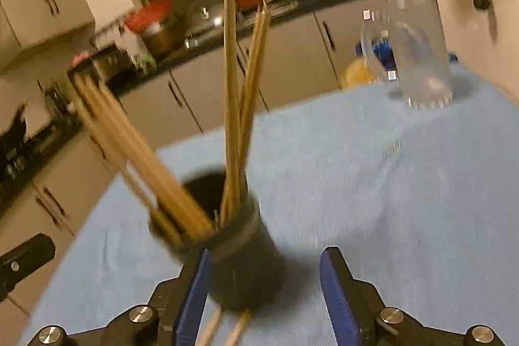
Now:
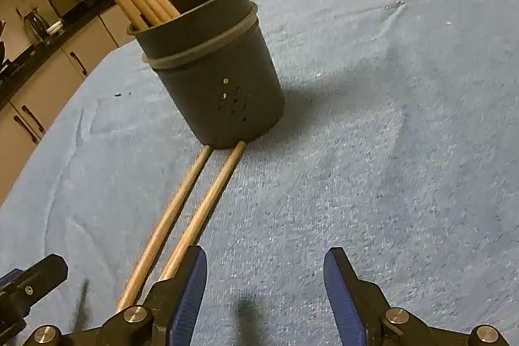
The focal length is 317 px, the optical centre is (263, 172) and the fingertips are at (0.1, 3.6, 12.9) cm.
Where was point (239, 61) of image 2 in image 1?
[245, 254]
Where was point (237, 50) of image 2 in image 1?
[244, 249]
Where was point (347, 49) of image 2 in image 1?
[344, 210]
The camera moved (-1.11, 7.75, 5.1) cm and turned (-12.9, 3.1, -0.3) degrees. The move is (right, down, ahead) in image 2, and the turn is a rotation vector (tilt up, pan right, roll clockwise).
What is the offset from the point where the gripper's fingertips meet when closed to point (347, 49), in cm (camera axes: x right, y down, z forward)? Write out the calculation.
In image 1: (344, 210)
Lens distortion: too large to triangulate
Depth by eye ≈ 25.9 cm
Right of the camera ≈ 7.4 cm
Down from the camera ≈ -10.9 cm
Offset = (right, down, depth) − fingertips = (7.4, -10.9, 25.9) − (0.1, 3.6, 12.9) = (7.3, -14.5, 13.0) cm
Between the fingers? no
